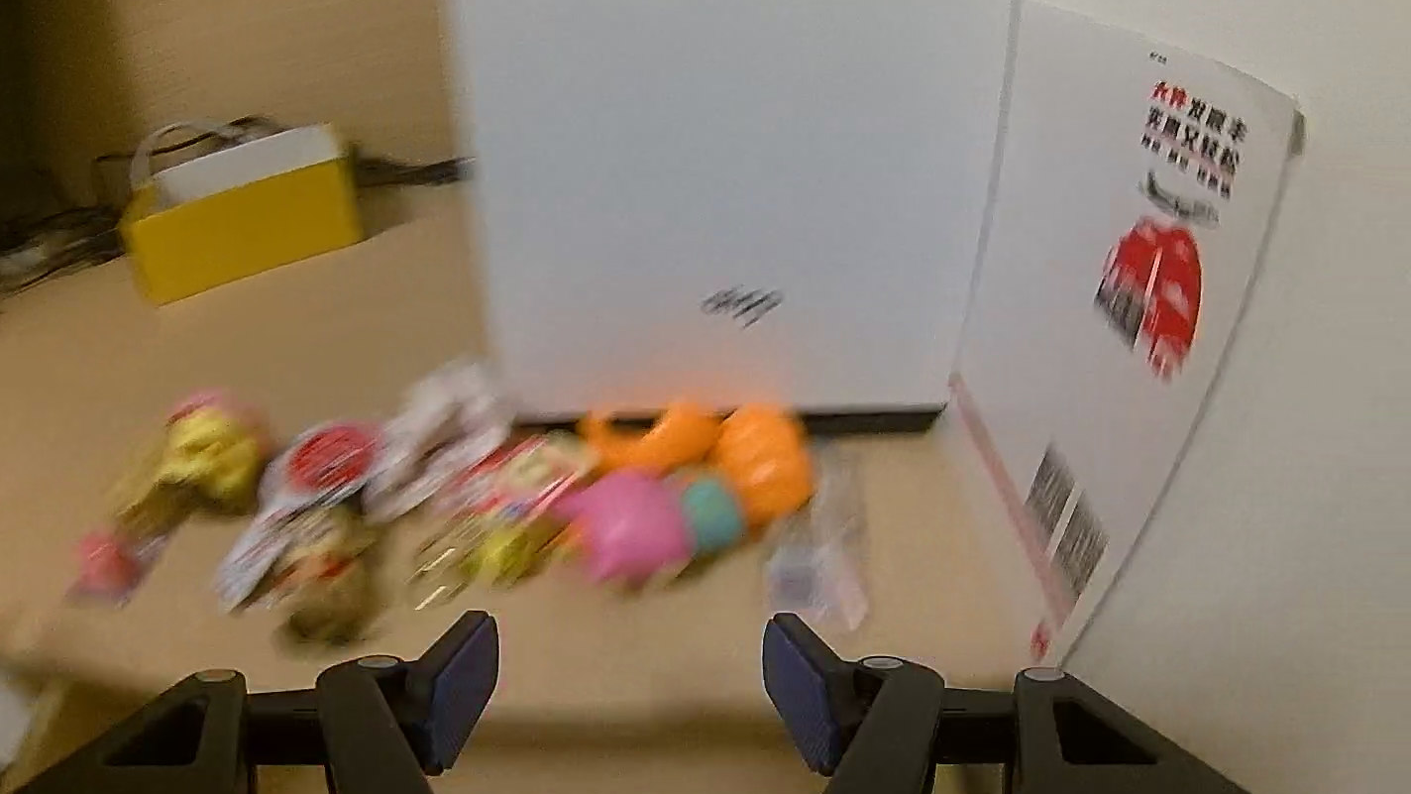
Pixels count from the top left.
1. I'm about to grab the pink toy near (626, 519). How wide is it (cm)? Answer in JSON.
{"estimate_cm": 4.0}
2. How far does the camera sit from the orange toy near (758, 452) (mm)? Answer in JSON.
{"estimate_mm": 282}
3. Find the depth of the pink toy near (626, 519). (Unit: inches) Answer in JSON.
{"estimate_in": 10.1}
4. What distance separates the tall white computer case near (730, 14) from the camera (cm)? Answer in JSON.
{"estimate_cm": 21.8}
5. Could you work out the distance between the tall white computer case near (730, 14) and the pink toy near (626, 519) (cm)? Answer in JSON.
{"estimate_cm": 18.1}
